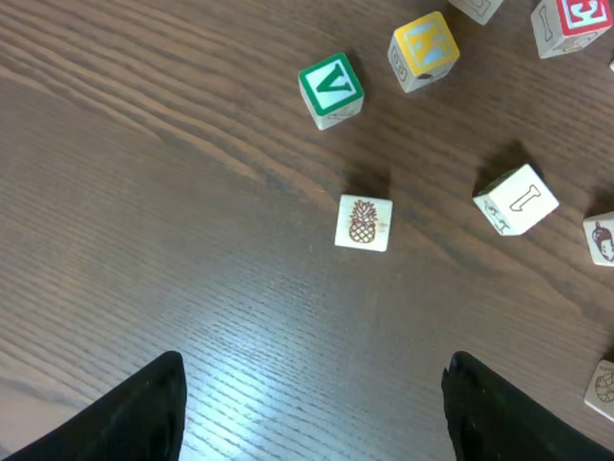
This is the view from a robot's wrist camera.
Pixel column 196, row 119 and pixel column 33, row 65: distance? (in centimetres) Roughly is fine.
Roughly 12 centimetres.
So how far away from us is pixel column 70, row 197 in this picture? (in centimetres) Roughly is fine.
Roughly 28 centimetres.
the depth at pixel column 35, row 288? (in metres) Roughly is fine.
Roughly 0.28 metres.
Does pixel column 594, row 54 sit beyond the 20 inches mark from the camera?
No.
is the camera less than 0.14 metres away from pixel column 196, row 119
No.
